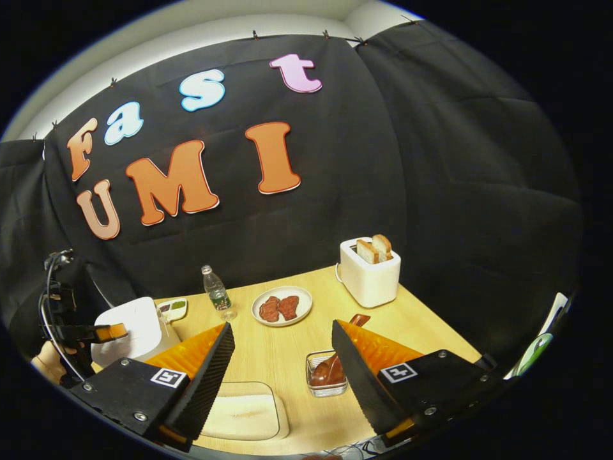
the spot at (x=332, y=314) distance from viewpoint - 21 inches
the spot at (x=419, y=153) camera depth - 28 inches
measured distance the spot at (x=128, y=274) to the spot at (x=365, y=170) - 49 inches
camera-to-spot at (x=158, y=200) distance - 26 inches
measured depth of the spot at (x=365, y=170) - 32 inches
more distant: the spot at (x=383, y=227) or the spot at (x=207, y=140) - the spot at (x=383, y=227)
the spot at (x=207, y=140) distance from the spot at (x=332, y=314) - 31 inches
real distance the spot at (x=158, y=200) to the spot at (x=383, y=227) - 38 inches
